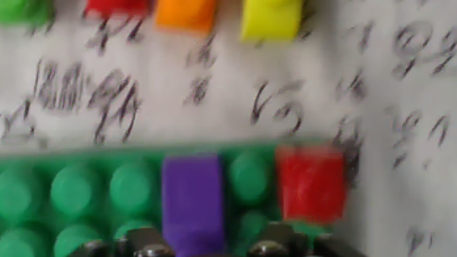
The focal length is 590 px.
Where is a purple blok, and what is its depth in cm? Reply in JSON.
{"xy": [193, 173], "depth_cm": 31.1}
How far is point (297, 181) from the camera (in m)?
0.30
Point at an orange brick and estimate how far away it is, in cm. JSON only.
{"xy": [186, 3], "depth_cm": 30.1}
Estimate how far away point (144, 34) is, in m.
0.35
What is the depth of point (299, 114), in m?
0.36
